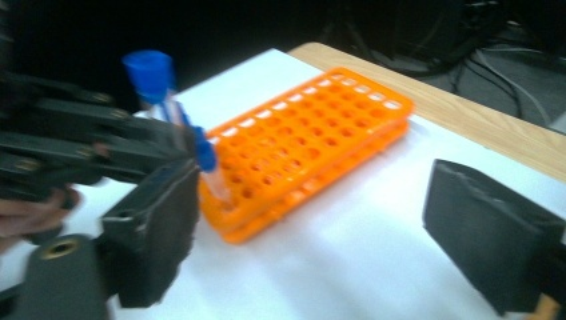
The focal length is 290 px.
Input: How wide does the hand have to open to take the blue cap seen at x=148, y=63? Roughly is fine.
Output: roughly 2cm
